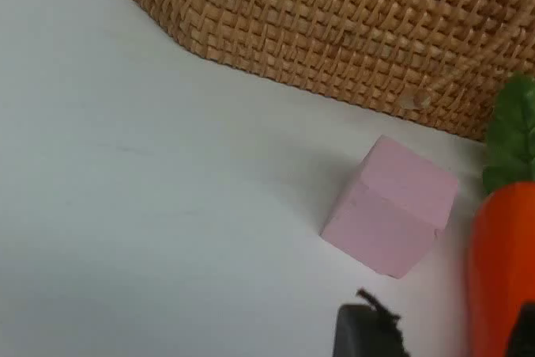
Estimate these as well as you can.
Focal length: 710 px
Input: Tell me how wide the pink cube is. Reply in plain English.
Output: The estimated width of the pink cube is 3.6 cm.
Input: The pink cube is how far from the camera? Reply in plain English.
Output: From where the picture was taken, the pink cube is about 25.9 cm away.
